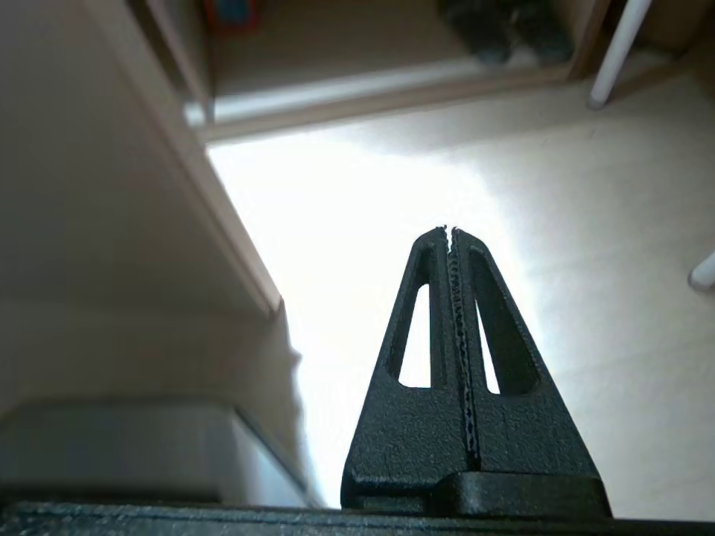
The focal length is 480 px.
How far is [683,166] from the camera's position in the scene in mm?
906

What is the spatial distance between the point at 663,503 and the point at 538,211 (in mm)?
530

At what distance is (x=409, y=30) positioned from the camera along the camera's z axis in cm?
107.0

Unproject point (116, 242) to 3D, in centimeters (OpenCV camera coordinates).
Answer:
(-32.5, -3.5, 68.5)

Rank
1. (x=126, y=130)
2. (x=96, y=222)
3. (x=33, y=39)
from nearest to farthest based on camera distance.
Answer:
(x=33, y=39)
(x=126, y=130)
(x=96, y=222)

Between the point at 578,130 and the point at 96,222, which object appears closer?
the point at 96,222

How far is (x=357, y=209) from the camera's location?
0.96 meters

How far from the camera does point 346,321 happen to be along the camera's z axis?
86.4 cm

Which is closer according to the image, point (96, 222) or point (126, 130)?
point (126, 130)

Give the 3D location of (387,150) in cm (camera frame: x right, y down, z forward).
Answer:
(6.5, -24.5, 100.7)

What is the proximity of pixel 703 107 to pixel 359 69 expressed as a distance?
74.0 cm

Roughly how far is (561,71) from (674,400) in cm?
72.4

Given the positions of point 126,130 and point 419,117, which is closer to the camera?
point 126,130

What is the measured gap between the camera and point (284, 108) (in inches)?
40.42

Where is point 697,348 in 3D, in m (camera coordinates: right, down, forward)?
(0.573, 0.136, 0.759)

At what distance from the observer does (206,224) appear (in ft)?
2.00

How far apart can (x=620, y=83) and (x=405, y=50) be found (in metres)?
0.48

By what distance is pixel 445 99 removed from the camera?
1051 millimetres

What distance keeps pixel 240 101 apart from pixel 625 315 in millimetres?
871

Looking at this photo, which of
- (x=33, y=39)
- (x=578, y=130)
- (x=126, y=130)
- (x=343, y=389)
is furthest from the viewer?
(x=578, y=130)

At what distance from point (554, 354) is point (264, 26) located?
0.95 metres

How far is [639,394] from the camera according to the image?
74.3 centimetres

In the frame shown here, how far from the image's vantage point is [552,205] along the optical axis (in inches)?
35.84
